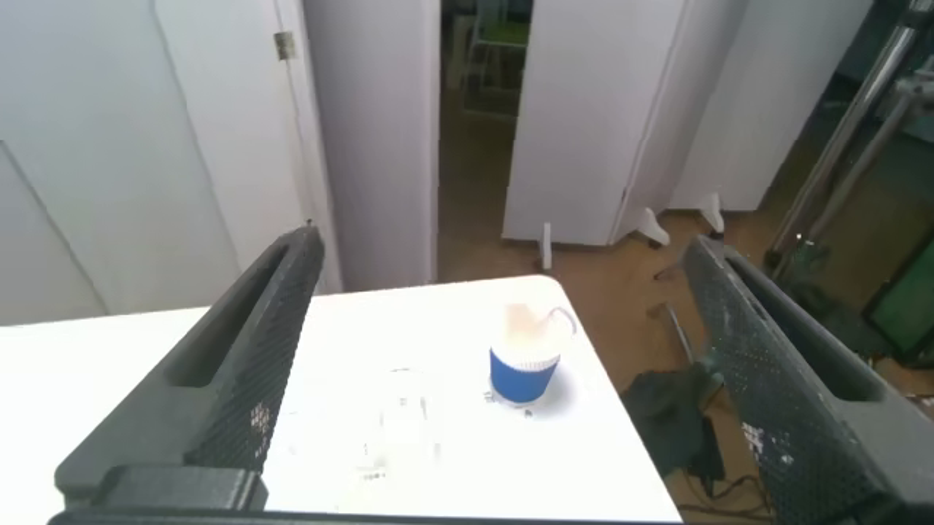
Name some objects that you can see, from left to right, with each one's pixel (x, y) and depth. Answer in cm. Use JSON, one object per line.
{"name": "clear plastic object", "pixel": [399, 458], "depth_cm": 43.0}
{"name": "blue and white cup", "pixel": [526, 355], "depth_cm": 42.6}
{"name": "metal stand", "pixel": [902, 41], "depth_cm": 72.6}
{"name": "metal stand", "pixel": [915, 92], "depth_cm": 90.7}

